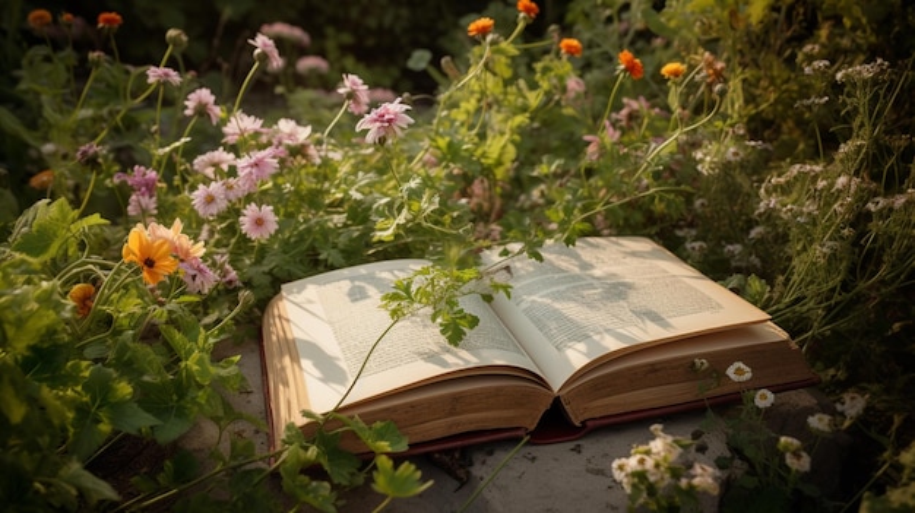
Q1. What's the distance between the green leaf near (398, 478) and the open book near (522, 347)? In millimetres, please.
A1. 168 mm

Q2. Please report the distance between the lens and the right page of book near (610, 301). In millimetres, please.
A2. 718 mm

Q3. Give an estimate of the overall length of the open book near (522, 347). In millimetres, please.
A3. 315 mm

